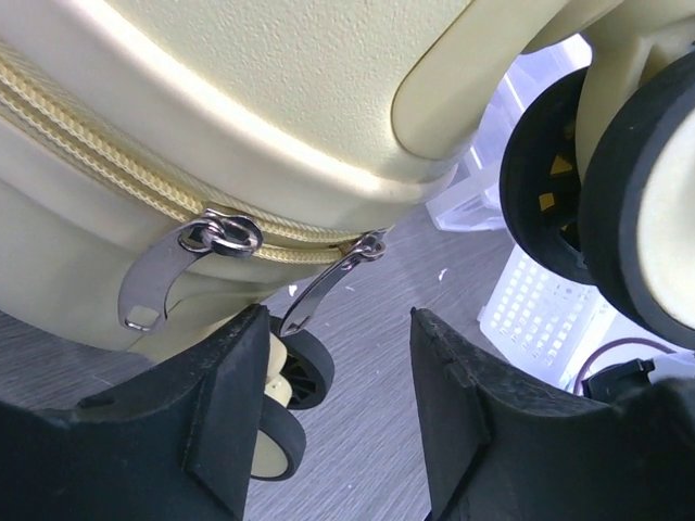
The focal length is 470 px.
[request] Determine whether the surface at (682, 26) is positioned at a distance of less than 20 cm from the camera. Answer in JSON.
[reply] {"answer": true}
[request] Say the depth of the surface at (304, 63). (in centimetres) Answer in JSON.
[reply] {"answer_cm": 7.7}
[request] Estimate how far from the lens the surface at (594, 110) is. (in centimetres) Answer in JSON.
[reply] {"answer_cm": 9.1}
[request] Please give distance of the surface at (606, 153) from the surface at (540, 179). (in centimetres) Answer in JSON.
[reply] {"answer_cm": 3.3}
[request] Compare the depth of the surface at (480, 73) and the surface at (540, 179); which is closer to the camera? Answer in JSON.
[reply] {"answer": "surface at (480, 73)"}
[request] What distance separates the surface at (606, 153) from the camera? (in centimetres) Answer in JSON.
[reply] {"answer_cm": 7.5}
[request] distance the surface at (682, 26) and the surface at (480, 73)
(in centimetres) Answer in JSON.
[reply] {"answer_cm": 3.7}
